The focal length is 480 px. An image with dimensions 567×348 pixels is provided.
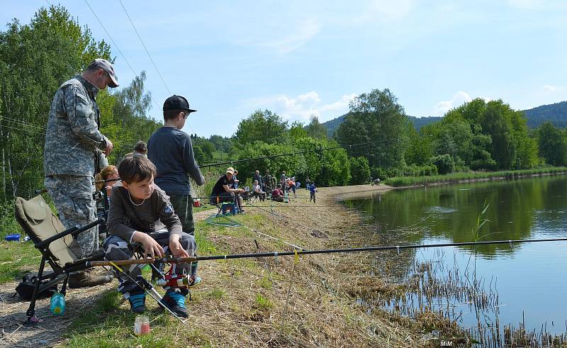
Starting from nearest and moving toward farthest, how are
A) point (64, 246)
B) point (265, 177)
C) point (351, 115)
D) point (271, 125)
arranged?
point (64, 246), point (265, 177), point (271, 125), point (351, 115)

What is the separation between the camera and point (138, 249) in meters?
3.59

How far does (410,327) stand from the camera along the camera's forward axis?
6.37 m

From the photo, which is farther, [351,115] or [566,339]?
[351,115]

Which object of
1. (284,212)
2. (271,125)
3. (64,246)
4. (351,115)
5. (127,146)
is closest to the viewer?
(64,246)

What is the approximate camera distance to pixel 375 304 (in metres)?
7.46

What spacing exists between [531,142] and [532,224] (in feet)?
226

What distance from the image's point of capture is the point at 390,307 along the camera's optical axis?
7.33 metres

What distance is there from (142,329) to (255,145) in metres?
38.4

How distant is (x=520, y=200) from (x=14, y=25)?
95.9 feet

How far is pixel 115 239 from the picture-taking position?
3438 mm

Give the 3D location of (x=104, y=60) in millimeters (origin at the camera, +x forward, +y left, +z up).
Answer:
(4738, 1766, 1119)

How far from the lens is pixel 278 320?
4219 mm

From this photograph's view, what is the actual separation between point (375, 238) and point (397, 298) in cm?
704

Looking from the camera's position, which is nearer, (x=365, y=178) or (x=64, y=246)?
(x=64, y=246)

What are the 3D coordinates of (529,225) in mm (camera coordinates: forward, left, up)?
(17000, -8695, -1832)

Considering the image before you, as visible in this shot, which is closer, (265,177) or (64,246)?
(64,246)

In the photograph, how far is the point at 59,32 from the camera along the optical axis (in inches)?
1034

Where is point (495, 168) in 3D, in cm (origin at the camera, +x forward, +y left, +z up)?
(6994, -3081, 83)

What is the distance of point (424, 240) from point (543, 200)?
17883 millimetres

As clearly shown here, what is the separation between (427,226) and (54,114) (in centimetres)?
1506

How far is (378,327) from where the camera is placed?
5.72 m

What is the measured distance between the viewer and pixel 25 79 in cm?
2330
